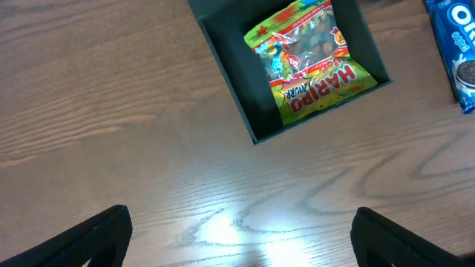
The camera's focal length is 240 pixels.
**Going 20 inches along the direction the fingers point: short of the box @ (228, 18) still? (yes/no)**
No.

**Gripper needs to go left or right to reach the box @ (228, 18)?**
Left.

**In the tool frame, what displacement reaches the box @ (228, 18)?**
Left: 0.6 inches, up: 2.7 inches, forward: 11.8 inches.

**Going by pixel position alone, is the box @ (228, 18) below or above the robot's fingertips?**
Above.

